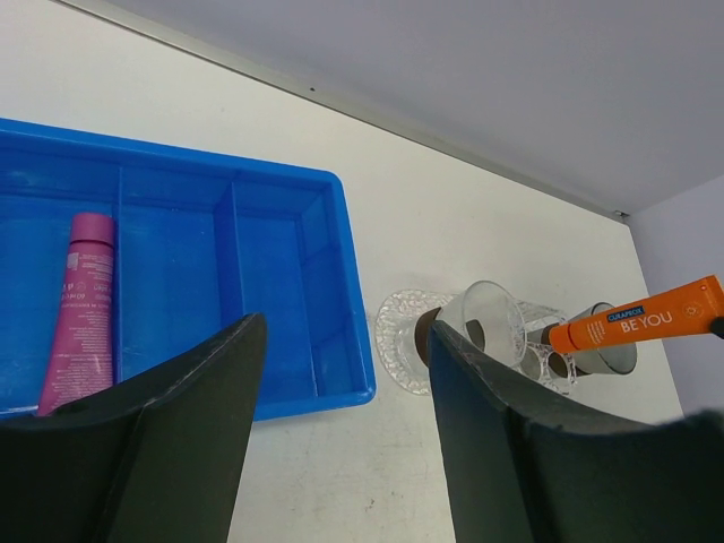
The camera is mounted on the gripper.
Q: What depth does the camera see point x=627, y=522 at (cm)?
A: Point x=627, y=522 sits about 4.3 centimeters away.
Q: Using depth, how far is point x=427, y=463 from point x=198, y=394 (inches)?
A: Roughly 15.8 inches in a straight line.
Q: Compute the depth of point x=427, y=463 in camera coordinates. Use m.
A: Depth: 0.444 meters.
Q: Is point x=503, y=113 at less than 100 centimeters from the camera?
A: Yes.
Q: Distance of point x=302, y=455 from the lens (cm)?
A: 38.1 centimeters, roughly.
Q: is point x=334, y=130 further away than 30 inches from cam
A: No.
